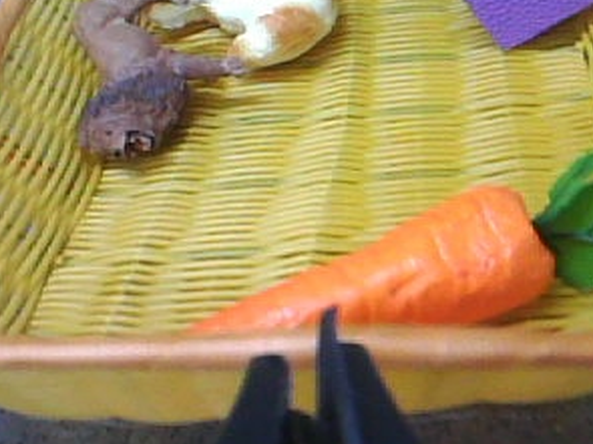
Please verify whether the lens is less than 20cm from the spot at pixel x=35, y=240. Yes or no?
no
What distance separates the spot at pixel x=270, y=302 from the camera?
29.8cm
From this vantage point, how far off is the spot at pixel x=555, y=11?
44.1cm
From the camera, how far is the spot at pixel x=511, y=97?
43.5cm
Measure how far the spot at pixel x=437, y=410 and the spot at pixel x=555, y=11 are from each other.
20.5cm
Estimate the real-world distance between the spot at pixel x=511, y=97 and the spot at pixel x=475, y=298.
16.1cm
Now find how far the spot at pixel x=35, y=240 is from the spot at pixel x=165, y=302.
5.8cm
